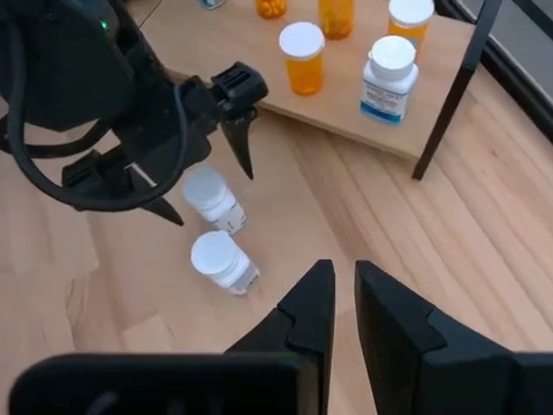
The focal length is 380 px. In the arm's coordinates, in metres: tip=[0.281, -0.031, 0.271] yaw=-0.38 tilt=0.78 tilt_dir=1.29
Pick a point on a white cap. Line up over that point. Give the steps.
White cap: at (300, 38)
Where the gripper would land: (349, 343)
Gap right in the image: about -0.039 m
Gap up in the image: about 0.278 m
Image right, in the arm's axes = (cos(yaw), sin(yaw)) = (cos(-0.38), sin(-0.38)) = (0.929, -0.371)
Image up, in the arm's axes = (-sin(yaw), cos(yaw)) = (0.371, 0.929)
Move = gap right * image right + gap up * image up = -0.039 * (0.929, -0.371) + 0.278 * (0.371, 0.929) = (0.067, 0.273) m
Goal = tip + move = (0.281, -0.031) + (0.067, 0.273) = (0.348, 0.242) m
Length of the move = sqrt(0.067^2 + 0.273^2) = 0.281 m
Lined up before the move (within 0.02 m)? 0.281 >= 0.02, so no
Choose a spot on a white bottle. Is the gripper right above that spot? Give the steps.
White bottle: at (389, 69)
Where the gripper would land: (349, 343)
Gap right in the image: about 0.044 m
Gap up in the image: about 0.220 m
Image right, in the arm's axes = (cos(yaw), sin(yaw)) = (cos(-0.38), sin(-0.38)) = (0.929, -0.371)
Image up, in the arm's axes = (-sin(yaw), cos(yaw)) = (0.371, 0.929)
Move = gap right * image right + gap up * image up = 0.044 * (0.929, -0.371) + 0.220 * (0.371, 0.929) = (0.122, 0.188) m
Goal = tip + move = (0.281, -0.031) + (0.122, 0.188) = (0.403, 0.157) m
Length of the move = sqrt(0.122^2 + 0.188^2) = 0.224 m
Lined up (within 0.02 m)? 0.224 >= 0.02, so no
